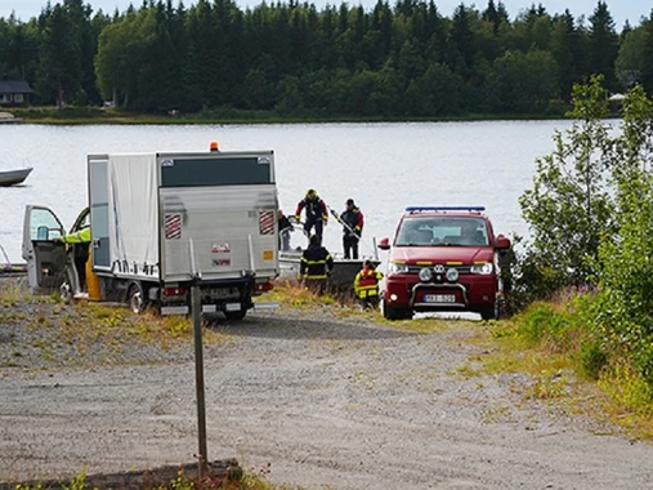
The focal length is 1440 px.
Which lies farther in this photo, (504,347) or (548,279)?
(548,279)

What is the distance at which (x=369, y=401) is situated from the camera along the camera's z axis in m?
13.4

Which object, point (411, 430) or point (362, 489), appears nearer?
point (362, 489)

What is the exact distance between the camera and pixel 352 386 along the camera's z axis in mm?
14431

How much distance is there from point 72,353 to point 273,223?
4.83 m

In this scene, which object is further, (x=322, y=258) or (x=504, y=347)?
(x=322, y=258)

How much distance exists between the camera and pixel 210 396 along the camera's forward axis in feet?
45.9

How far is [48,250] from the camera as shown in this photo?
25.7 m

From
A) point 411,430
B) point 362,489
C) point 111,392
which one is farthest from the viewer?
point 111,392

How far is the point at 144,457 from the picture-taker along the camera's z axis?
10845 mm

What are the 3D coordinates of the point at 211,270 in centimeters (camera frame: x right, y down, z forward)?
(-168, 37, 2113)

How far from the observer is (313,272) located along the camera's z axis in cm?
2655

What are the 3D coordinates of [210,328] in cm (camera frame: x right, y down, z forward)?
(-166, 119, 2057)

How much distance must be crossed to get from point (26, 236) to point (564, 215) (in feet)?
30.8

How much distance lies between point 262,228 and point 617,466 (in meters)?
11.3

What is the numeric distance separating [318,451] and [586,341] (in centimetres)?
423

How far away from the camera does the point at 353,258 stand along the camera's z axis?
31253 mm

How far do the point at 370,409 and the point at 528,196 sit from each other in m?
11.5

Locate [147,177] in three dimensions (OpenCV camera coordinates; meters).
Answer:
(-2.59, -0.98, 20.82)

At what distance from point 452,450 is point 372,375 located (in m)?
3.96

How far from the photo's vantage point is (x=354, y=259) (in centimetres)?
3025

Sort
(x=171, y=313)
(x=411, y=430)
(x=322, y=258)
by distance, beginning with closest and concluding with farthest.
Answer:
(x=411, y=430)
(x=171, y=313)
(x=322, y=258)

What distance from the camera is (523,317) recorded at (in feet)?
62.5
